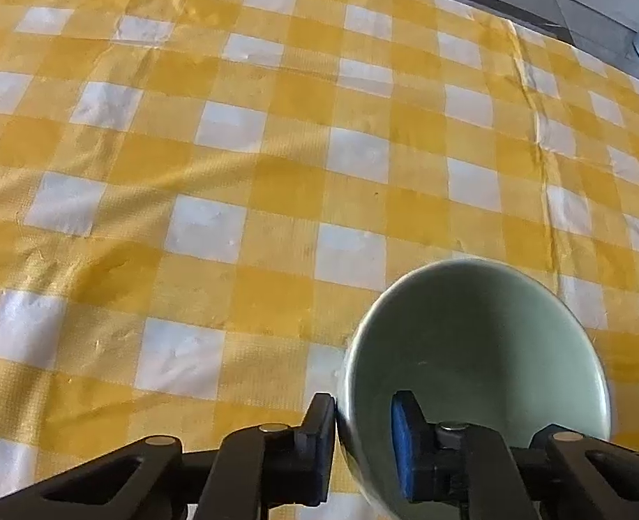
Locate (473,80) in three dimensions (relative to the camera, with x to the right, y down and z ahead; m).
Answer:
(0.092, -0.111, 0.295)

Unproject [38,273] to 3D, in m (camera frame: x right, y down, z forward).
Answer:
(-0.110, 0.004, 0.183)

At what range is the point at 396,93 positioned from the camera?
271 millimetres

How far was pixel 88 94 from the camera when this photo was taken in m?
0.23

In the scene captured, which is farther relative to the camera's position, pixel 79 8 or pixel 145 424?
pixel 79 8

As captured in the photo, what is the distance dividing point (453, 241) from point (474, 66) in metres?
0.14

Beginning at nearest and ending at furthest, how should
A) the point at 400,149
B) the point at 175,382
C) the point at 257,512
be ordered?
the point at 257,512 < the point at 175,382 < the point at 400,149

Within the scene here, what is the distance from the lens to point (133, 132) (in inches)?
8.75

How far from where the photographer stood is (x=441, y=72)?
29.1cm

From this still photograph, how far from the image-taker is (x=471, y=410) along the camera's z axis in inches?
7.01

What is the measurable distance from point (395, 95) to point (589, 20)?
1333 mm

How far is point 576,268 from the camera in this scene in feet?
0.82

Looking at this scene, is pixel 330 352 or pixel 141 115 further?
pixel 141 115

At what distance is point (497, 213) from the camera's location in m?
0.25

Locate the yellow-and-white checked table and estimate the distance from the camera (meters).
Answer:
[227,130], 0.234 meters

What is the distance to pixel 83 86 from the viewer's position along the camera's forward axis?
0.23m

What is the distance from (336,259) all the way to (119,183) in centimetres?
9.8

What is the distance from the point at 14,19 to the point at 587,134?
1.187 ft
